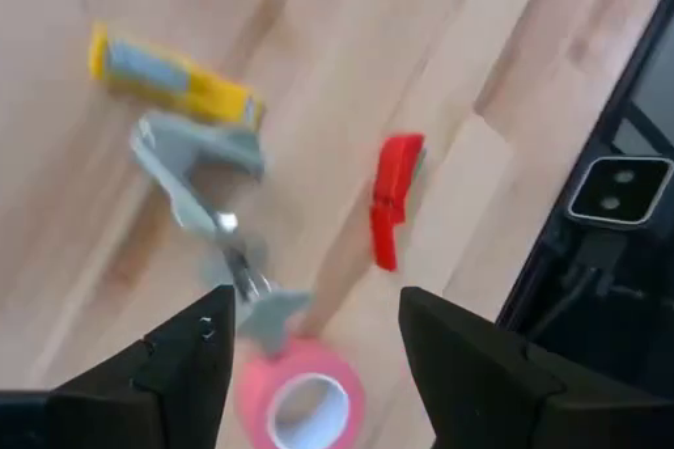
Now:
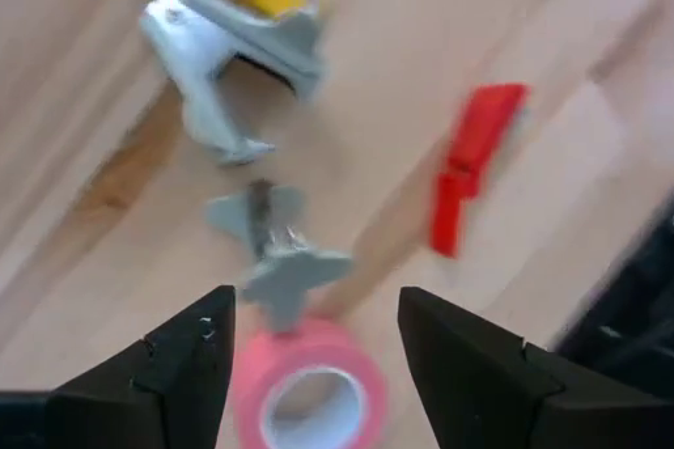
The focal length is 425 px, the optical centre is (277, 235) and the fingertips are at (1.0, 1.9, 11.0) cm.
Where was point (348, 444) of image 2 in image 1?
[341, 436]
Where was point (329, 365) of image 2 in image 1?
[316, 373]
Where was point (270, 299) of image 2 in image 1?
[258, 331]
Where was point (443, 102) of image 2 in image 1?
[362, 156]
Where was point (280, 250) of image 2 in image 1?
[259, 294]
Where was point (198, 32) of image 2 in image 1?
[168, 147]
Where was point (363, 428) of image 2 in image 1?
[350, 421]
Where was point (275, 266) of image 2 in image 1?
[257, 308]
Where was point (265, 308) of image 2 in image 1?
[255, 339]
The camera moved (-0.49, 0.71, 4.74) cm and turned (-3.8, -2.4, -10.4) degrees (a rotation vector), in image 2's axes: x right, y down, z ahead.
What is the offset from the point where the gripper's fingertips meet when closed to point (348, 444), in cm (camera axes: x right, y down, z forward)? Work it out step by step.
In image 1: (341, 436)
Lens distortion: small
Without the rotation = (341, 436) rotated by (3.8, 2.4, 10.4) degrees = (323, 413)
Disparity in y = 413 − 444 = -31 px
Pixels from centre = 413 − 235 = 178 px
Depth = (focal length × move down − pixels from centre × move ahead) / disparity = (425 × 0.71 − 178 × 4.74) / (-31) = (301.75 − 843.72) / (-31) = -541.97 / (-31) = 17.5 cm
Right of the camera = (x − centre x) × depth / focal length = (348 − 277) × 17.5 / 425 = 2.9 cm
Down from the camera = (y − centre y) × depth / focal length = (444 − 235) × 17.5 / 425 = 8.6 cm
From the fingertips = (right, down, depth) − fingertips = (2.9, 8.6, 17.5) − (1.0, 1.9, 11.0) = (1.9, 6.7, 6.5) cm
Between the fingers? no
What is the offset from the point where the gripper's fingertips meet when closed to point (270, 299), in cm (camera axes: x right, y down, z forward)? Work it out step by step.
In image 1: (258, 331)
Lens distortion: small
Without the rotation = (258, 331) rotated by (3.8, 2.4, 10.4) degrees = (262, 298)
Disparity in x = 262 − 270 = -8 px, too small to triangulate
Estimated depth ≈ 14.0 cm
Right of the camera = (x − centre x) × depth / focal length = (270 − 277) × 14.0 / 425 = -0.2 cm
Down from the camera = (y − centre y) × depth / focal length = (299 − 235) × 14.0 / 425 = 2.1 cm
From the fingertips = (right, down, depth) − fingertips = (-0.2, 2.1, 14.0) − (1.0, 1.9, 11.0) = (-1.2, 0.2, 3.0) cm
Between the fingers? no
